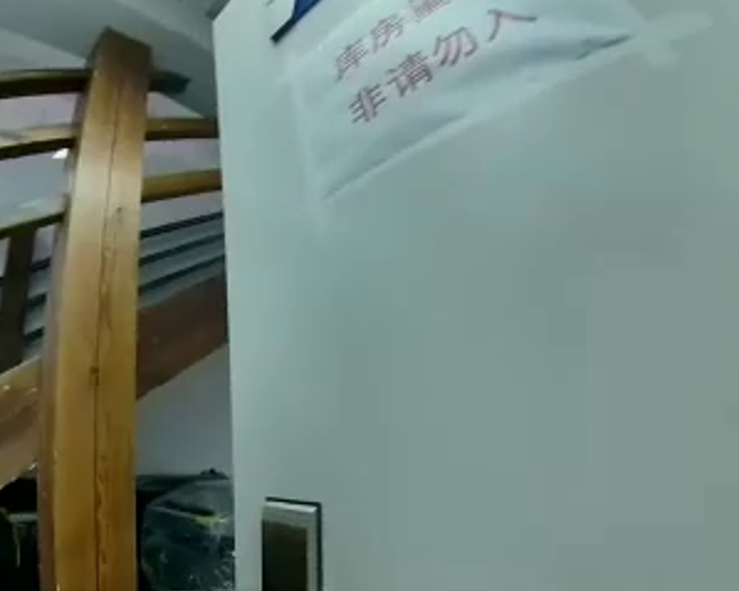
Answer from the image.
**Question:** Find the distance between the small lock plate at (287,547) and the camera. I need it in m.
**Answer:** 0.281 m.

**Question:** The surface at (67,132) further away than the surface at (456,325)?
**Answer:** Yes.

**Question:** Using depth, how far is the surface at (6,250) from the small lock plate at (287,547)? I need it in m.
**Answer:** 2.216 m.

